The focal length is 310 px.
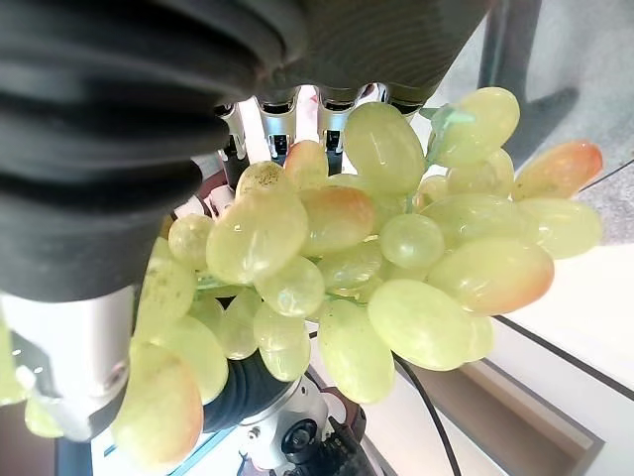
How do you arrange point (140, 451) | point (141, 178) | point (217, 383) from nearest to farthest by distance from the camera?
point (141, 178) < point (140, 451) < point (217, 383)

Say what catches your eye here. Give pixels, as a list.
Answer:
- grapes (396, 258)

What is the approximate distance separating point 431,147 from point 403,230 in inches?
1.37

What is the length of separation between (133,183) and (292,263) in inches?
2.04

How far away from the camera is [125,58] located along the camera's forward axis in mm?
43

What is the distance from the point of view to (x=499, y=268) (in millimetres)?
83

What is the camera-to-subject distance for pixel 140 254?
0.200ft

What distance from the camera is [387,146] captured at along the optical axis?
8.8cm

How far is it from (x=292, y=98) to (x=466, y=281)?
0.092 m

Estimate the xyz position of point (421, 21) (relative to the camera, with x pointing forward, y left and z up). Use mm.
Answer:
(65, -24, 48)

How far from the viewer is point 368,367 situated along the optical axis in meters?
0.104

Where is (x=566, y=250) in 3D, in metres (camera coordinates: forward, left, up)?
(0.099, -0.083, 0.001)

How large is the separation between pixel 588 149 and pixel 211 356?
14.7cm

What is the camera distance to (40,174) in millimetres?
42

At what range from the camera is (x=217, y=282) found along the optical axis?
103 mm

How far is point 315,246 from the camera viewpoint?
9.5 cm

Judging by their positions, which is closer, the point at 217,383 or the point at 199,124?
the point at 199,124

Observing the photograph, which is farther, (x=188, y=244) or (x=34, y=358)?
(x=188, y=244)
